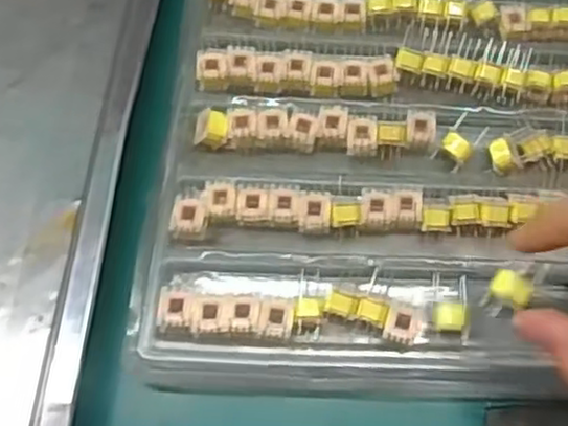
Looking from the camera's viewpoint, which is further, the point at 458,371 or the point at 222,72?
the point at 222,72

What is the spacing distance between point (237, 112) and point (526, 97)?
140mm

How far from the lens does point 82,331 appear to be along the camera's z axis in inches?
12.35

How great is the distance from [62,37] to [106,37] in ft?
0.072

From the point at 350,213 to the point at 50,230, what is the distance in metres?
0.137

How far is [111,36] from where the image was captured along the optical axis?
384 mm

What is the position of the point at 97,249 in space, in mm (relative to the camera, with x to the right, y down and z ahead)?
(-75, 13, 324)

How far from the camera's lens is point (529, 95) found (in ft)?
1.107

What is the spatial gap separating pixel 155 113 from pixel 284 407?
144 mm

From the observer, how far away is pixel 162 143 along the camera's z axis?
347 millimetres

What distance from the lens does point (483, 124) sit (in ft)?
1.102

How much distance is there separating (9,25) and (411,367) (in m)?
0.263

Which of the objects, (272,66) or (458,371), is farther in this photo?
(272,66)

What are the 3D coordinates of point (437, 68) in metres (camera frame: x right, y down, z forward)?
(0.075, -0.070, 0.342)

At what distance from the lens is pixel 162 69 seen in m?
0.357

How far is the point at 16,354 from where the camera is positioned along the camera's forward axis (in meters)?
0.333

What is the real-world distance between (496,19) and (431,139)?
0.257 ft

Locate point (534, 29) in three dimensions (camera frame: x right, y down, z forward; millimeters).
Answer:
(128, -93, 349)

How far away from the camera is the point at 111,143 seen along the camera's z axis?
0.337 m

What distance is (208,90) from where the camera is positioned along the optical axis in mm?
356
